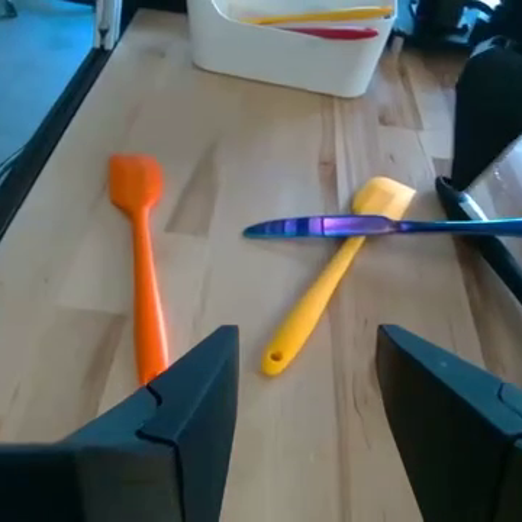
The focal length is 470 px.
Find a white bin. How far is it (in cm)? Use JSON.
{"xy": [263, 52], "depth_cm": 44.4}
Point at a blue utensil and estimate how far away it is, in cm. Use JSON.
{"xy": [345, 225], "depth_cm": 33.4}
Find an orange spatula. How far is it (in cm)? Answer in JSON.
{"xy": [134, 167], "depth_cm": 35.4}
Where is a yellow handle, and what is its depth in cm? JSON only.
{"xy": [295, 331], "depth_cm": 27.6}
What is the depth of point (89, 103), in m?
0.415
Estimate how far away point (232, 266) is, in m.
0.314
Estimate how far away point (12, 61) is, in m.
1.950
